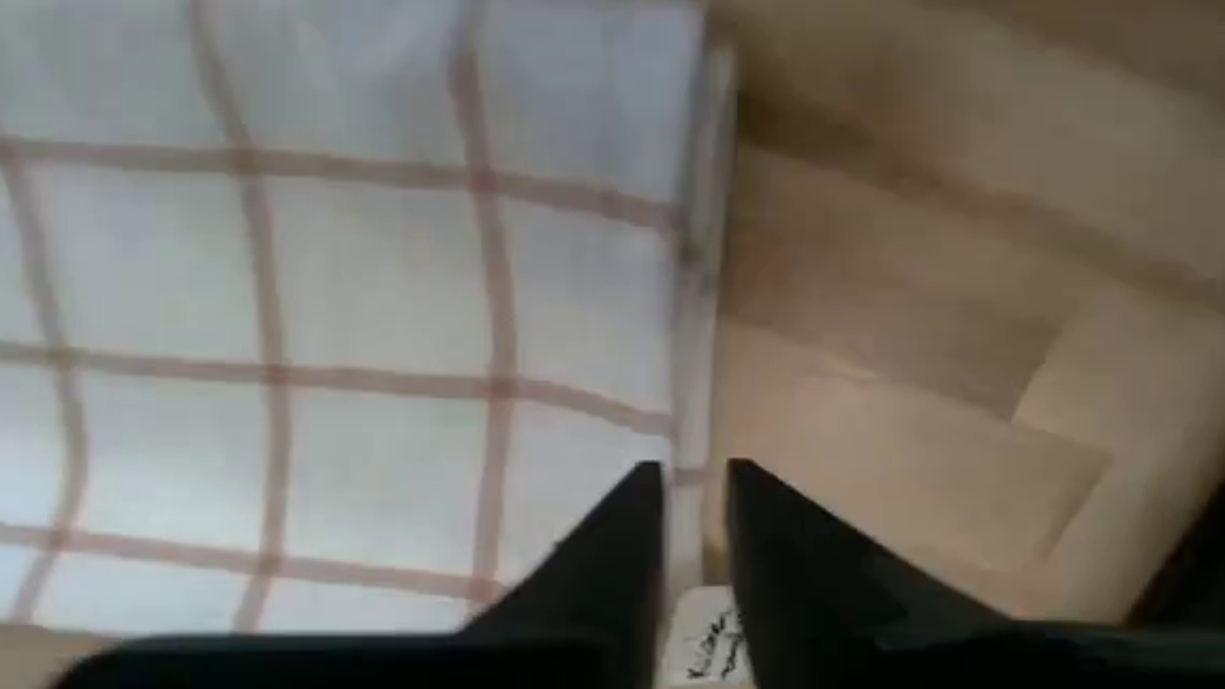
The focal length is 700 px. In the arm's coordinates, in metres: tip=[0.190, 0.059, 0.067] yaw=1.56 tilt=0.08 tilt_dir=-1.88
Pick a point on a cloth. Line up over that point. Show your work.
Cloth: at (338, 208)
Going straight down, the gripper lands at: (700, 347)
Offset right in the picture ≈ -0.093 m
Offset up in the picture ≈ 0.035 m
Picture right, in the arm's axes = (cos(yaw), sin(yaw)) = (cos(1.56), sin(1.56)) = (0.011, 1.000)
Picture up, in the arm's axes = (-sin(yaw), cos(yaw)) = (-1.000, 0.011)
Move = offset right × picture right + offset up × picture up = -0.093 × (0.011, 1.000) + 0.035 × (-1.000, 0.011) = (-0.036, -0.093) m
Target = tip + move = (0.190, 0.059) + (-0.036, -0.093) = (0.154, -0.034) m
Length of the move = √((-0.036)² + (-0.093)²) = 0.100 m
Lined up before the move (within 0.02 m)? 0.100 ≥ 0.02, so no
